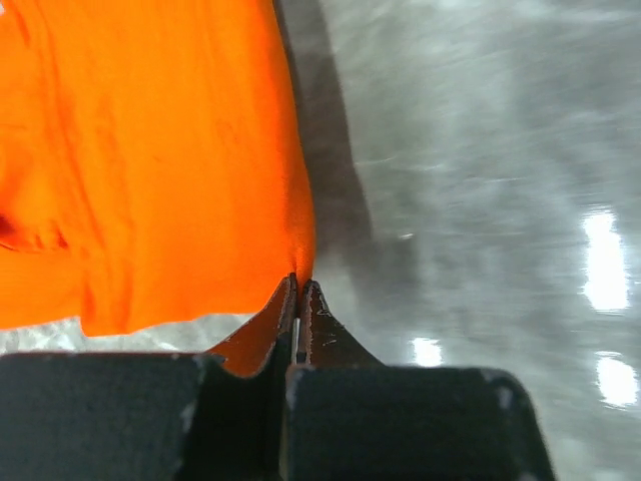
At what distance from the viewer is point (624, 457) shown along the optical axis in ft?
0.524

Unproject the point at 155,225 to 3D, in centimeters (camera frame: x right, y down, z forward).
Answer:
(-9.3, -1.0, 22.3)

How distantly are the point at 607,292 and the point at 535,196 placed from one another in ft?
0.155

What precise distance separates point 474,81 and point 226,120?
0.118 m

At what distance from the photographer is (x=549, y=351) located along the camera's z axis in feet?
0.544

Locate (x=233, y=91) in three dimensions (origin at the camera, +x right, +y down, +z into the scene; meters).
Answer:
(-0.042, -0.075, 0.193)

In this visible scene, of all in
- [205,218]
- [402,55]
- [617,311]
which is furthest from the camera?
[205,218]

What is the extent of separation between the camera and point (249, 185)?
0.199m

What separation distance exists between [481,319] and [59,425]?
0.173 meters

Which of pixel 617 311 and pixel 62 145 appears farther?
pixel 62 145

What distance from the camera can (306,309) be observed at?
112 mm

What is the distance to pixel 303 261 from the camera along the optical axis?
17.4 centimetres

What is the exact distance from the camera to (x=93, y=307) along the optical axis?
0.812 ft

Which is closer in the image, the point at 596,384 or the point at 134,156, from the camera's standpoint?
the point at 596,384

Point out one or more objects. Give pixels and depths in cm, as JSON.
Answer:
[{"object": "orange shirt", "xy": [150, 150], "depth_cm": 22.0}]

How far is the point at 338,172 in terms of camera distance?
0.193m

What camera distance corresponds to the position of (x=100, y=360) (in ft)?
0.111

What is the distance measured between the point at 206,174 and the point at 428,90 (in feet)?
0.387
